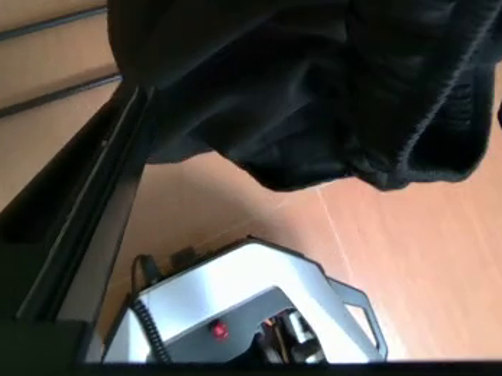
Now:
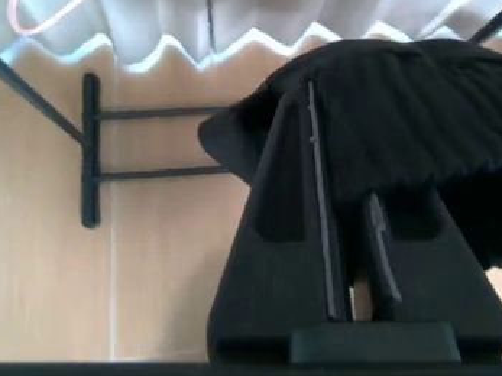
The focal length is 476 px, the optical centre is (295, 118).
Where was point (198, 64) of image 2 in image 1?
out of view
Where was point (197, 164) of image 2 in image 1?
[1, 104]
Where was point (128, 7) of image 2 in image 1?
out of view
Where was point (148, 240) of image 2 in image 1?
out of view
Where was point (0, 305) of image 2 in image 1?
out of view
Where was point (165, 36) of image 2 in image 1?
out of view
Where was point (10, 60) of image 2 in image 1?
out of view
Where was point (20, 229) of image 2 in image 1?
out of view
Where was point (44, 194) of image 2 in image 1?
out of view
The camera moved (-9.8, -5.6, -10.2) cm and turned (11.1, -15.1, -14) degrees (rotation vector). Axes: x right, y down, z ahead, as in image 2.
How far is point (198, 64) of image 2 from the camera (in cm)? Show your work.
Match in image 1: out of view, so can't triangulate
Depth ≈ 134.8 cm
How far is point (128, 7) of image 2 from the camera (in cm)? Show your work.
Match in image 1: out of view, so can't triangulate
Depth ≈ 105.4 cm
